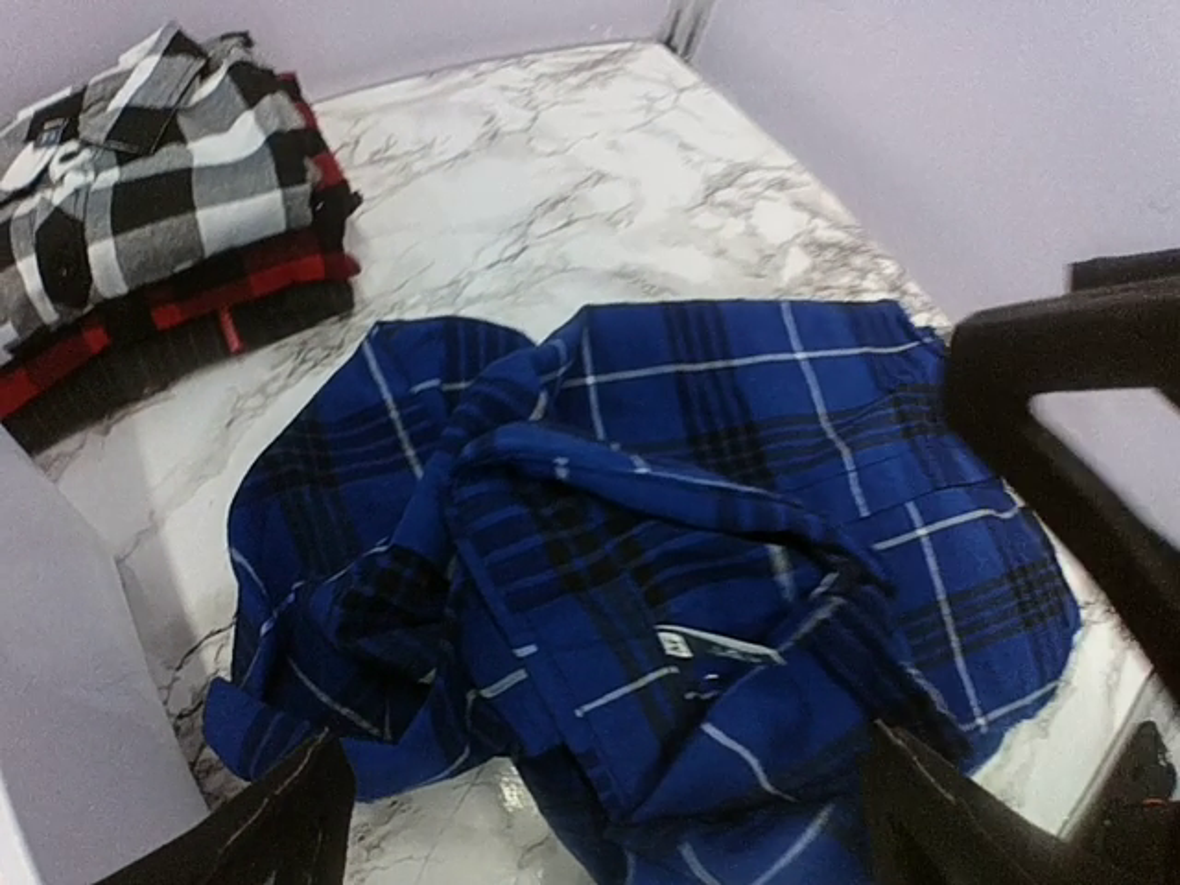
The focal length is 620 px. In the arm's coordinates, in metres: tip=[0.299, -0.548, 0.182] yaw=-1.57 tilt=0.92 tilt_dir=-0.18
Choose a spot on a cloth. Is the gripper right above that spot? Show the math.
Cloth: pixel (646, 554)
Spot straight below the gripper: (531, 761)
Offset right in the image ≈ 0.024 m
Offset up in the image ≈ 0.059 m
Image right, in the arm's axes = (cos(yaw), sin(yaw)) = (cos(-1.57), sin(-1.57)) = (0.001, -1.000)
Image up, in the arm's axes = (-sin(yaw), cos(yaw)) = (1.000, 0.001)
Move = offset right * image right + offset up * image up = 0.024 * (0.001, -1.000) + 0.059 * (1.000, 0.001) = (0.059, -0.024) m
New position = tip + move = (0.299, -0.548) + (0.059, -0.024) = (0.358, -0.572) m
Distance to move = sqrt(0.059^2 + (-0.024)^2) = 0.064 m
Lined up (within 0.02 m)? 0.064 >= 0.02, so no
